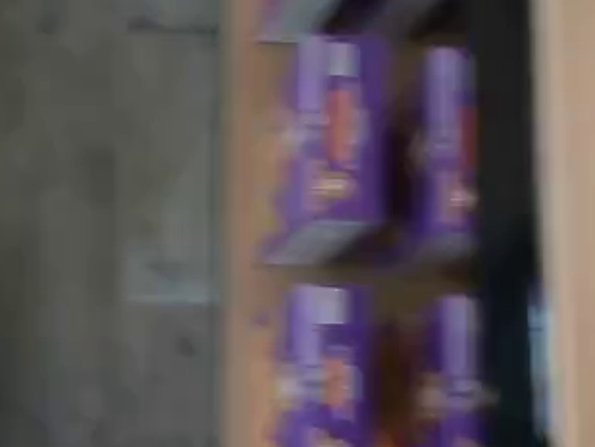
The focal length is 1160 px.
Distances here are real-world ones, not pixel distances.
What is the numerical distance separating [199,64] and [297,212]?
309mm

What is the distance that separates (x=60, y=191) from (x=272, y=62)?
0.225 metres

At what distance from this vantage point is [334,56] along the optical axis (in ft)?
2.738

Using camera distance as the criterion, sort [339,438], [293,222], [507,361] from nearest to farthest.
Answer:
[507,361] → [339,438] → [293,222]

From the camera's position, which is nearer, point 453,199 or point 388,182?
point 453,199

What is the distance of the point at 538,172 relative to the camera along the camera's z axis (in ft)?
1.213

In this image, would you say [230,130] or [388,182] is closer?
[388,182]

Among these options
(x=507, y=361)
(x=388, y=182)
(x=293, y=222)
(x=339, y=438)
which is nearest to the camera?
(x=507, y=361)

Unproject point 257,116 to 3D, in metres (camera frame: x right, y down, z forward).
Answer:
(-0.036, -0.094, 1.023)

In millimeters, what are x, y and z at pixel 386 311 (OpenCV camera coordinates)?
(75, 74, 992)

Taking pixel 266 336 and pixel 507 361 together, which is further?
pixel 266 336

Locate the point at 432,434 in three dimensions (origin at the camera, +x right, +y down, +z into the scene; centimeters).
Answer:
(9.5, 15.0, 84.0)

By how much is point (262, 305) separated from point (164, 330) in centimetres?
10.6

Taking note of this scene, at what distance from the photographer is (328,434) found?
30.79 inches

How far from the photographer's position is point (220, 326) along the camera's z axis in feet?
3.426

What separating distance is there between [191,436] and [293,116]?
323mm

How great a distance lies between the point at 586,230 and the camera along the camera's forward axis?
0.353 meters

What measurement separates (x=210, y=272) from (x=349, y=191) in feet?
0.890

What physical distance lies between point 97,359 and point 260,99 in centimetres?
27.2

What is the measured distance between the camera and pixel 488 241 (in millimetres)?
398

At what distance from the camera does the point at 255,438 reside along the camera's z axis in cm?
93.3

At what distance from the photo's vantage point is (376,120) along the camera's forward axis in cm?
83.0

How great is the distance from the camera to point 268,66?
1037 millimetres
